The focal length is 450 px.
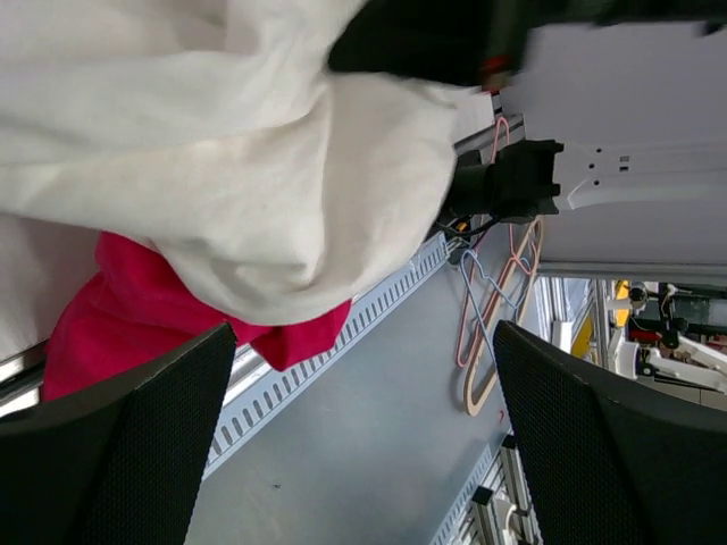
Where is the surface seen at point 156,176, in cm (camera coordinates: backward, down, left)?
(-17.3, -3.9, 8.3)

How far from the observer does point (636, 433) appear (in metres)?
0.07

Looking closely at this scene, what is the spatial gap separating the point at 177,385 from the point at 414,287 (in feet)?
1.46

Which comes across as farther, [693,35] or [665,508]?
[693,35]

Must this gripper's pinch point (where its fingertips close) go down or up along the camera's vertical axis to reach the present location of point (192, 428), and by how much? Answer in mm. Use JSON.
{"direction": "down", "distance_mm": 21}

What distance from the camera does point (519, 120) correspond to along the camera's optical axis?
78.0 centimetres

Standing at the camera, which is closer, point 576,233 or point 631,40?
point 631,40

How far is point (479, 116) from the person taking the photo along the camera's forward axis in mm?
670

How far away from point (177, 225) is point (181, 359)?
3.44 inches

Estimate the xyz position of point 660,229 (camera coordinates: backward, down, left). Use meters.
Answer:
(-0.733, -0.077, -0.489)

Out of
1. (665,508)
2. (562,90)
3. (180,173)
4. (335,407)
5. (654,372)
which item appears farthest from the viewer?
(654,372)

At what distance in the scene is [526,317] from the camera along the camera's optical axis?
82.9 cm

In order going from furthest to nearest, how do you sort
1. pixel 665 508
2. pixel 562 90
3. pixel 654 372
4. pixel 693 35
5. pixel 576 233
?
pixel 654 372
pixel 576 233
pixel 562 90
pixel 693 35
pixel 665 508

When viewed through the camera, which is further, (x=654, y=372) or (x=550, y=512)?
(x=654, y=372)

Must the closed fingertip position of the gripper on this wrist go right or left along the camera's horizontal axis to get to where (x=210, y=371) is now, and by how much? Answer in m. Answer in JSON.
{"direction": "left", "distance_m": 0.043}

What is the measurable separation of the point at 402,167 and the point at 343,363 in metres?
0.26

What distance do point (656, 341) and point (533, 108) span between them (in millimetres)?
937

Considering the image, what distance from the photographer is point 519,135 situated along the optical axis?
0.78 m

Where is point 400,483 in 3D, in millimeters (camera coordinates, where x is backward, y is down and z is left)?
(-533, 250, -40)

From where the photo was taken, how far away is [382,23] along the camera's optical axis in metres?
0.22

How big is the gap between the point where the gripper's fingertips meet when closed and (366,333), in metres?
0.33

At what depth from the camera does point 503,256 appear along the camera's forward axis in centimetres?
73.4

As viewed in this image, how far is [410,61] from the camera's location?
23.3 centimetres

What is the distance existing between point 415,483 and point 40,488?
55.8 centimetres

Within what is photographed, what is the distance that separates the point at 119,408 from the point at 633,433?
3.51 inches

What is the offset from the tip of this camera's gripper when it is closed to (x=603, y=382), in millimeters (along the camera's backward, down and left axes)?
(57, 4, -51)

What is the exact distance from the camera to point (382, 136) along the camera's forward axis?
0.23m
